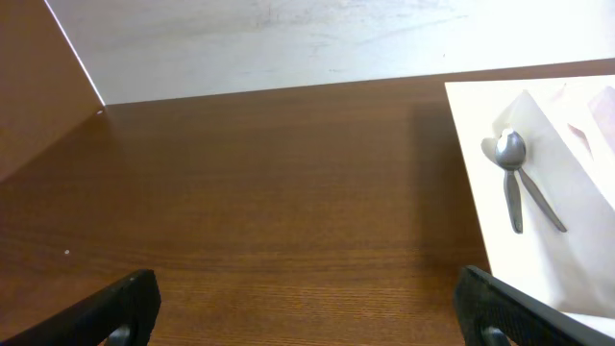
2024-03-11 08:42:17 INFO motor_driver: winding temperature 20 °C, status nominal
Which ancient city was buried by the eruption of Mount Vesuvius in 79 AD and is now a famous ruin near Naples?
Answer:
That city was Pompeii.
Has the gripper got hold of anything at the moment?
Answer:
No, its fingers are apart with nothing between them.
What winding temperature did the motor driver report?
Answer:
20 °C
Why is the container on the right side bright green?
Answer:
The container on the right is actually white, not green.
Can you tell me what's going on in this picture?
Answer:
A brown wood-grain surface stretches in front of a pale wall, with a metal spoon in a light-coloured container at the right and two dark gripper fingers at the bottom.
From the camera, how far is the point seen at (514, 163)? Answer in centimeters. Reply in plain English.
Answer:
The photo places the point seen at (514, 163) at a depth of 33.8 cm.
What is the direct line distance between the point seen at (514, 163) and the surface at (276, 223)? Answer in centimeters. Reply in plain English.
Answer:
The actual distance between the point seen at (514, 163) and the surface at (276, 223) is close to 26.7 cm.
